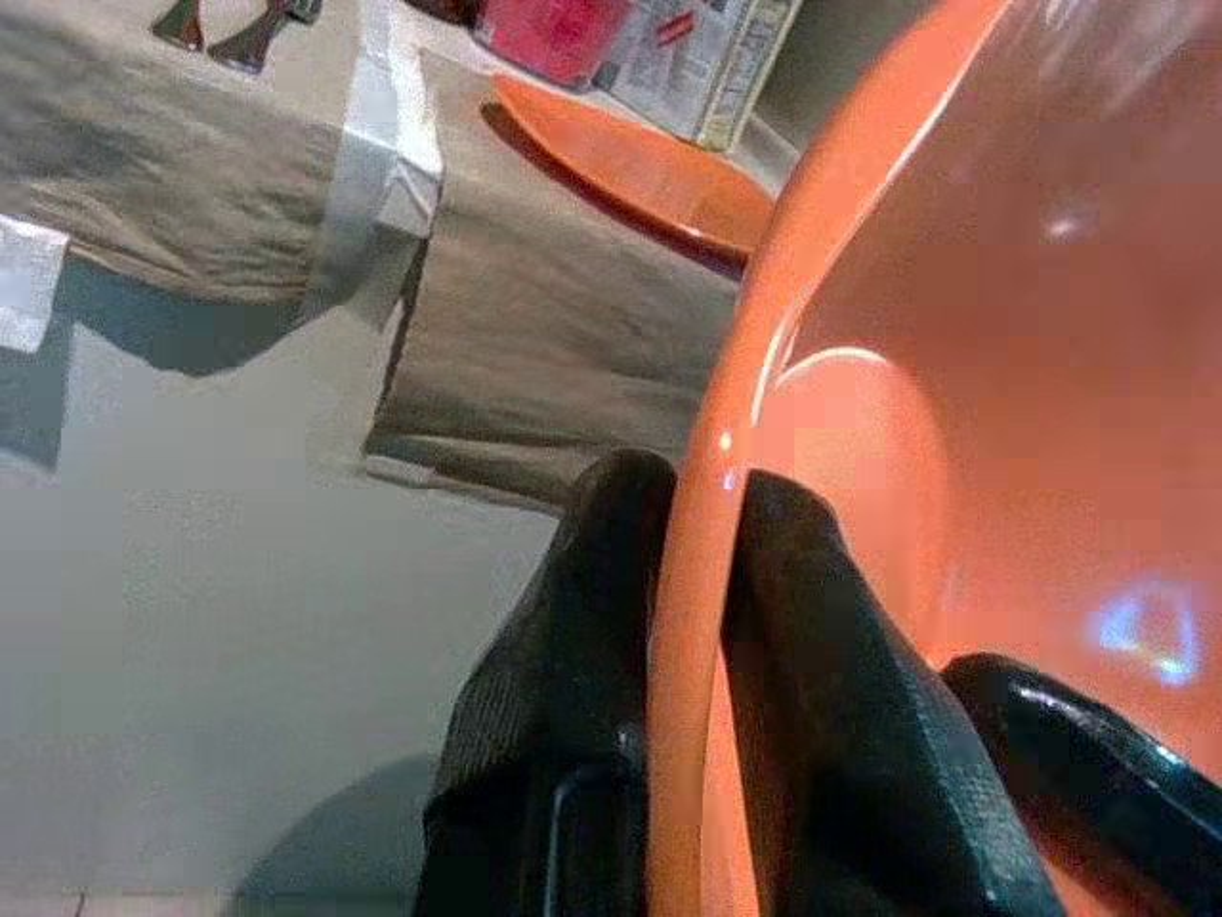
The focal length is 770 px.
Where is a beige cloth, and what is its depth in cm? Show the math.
Location: (180, 167)
Endpoints: (180, 50), (180, 291)
Size in the image = 291 − 50 = 241 px
Physical size ≈ 9.9 cm
Depth = focal length × physical size ÷ size in the image = 770 × 9.9 ÷ 241 = 31.6 cm
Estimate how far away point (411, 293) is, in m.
0.384
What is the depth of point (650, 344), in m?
0.426
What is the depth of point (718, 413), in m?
0.070
